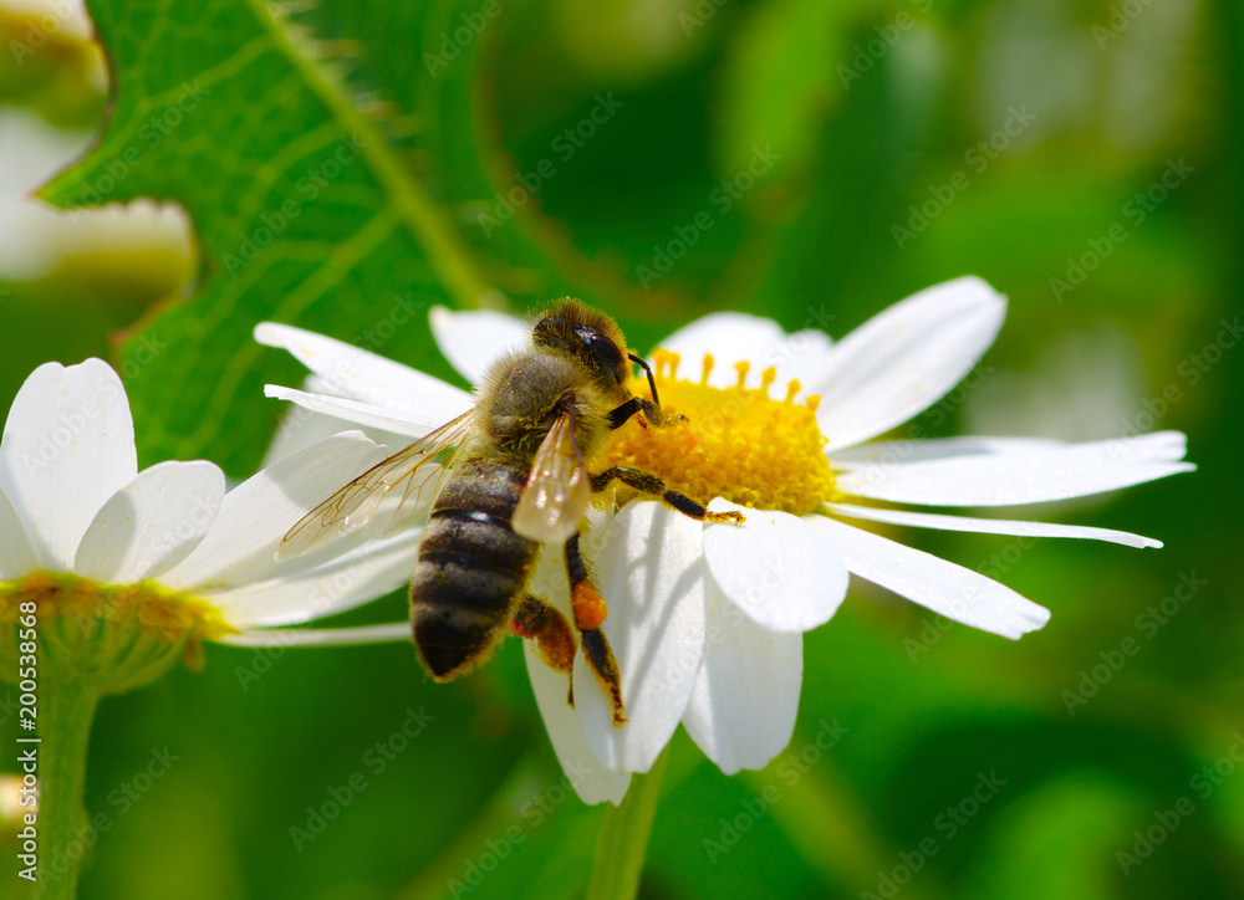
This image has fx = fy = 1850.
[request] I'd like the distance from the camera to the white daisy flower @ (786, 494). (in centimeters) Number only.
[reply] 6.1
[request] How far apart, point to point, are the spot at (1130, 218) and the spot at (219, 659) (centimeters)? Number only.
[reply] 4.2
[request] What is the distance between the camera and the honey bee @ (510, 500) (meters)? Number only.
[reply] 0.057
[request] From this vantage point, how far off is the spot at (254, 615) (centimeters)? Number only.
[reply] 5.6
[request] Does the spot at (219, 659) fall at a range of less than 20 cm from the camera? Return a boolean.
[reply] true
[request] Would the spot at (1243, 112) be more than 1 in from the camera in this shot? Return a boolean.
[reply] true
